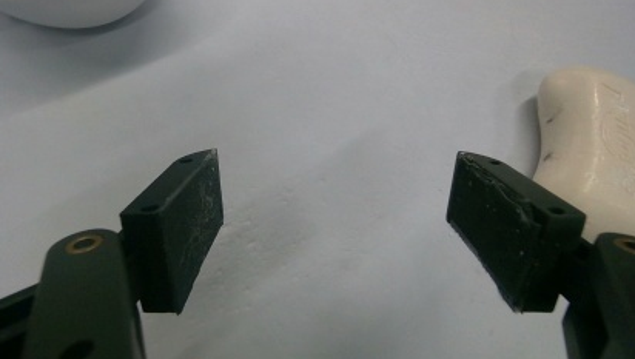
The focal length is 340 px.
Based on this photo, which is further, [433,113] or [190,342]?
[433,113]

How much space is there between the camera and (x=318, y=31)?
182mm

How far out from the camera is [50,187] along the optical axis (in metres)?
0.130

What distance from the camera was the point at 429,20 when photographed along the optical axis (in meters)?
0.200

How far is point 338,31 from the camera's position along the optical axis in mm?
184

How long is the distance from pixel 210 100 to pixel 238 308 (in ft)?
0.306

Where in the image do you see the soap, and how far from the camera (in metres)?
[597, 140], 0.147 metres

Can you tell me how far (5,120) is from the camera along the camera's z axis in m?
0.137

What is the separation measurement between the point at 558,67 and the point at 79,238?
252 mm

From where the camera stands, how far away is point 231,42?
17.0cm

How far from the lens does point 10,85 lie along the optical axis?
143mm

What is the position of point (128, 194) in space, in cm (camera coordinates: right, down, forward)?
(-7.7, 0.6, 13.4)

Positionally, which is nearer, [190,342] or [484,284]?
[190,342]

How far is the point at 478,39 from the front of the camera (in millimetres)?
201

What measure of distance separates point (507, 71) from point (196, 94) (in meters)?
0.174

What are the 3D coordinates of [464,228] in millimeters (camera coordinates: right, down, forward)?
(43, 15, 99)

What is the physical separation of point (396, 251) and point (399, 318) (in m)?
0.027
